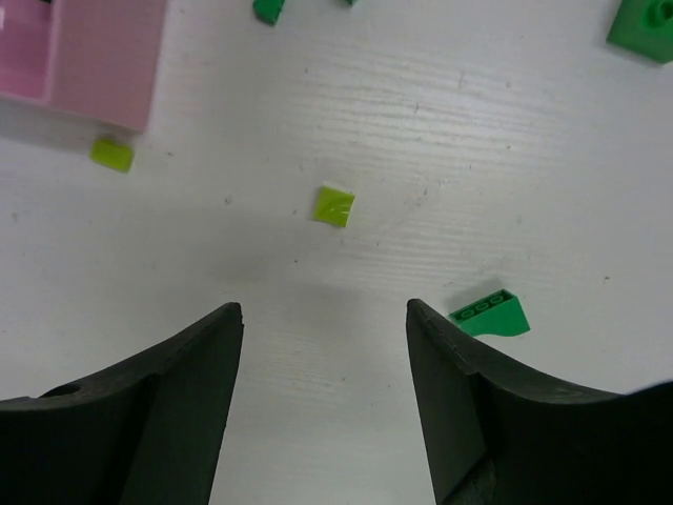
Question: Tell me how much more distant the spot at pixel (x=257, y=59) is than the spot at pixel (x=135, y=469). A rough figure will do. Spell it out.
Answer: Twelve centimetres.

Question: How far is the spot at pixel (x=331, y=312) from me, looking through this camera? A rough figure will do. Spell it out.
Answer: Twenty-one centimetres.

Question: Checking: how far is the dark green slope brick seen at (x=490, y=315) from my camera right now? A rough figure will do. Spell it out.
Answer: Twenty centimetres.

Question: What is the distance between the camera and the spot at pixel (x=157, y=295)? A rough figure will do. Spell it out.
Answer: Twenty-one centimetres.

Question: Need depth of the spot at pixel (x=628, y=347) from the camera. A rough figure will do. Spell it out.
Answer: Twenty-two centimetres.

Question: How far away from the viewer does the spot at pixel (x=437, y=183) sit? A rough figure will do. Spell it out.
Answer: Twenty centimetres.

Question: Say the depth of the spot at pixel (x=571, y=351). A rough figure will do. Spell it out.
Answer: Twenty-two centimetres.

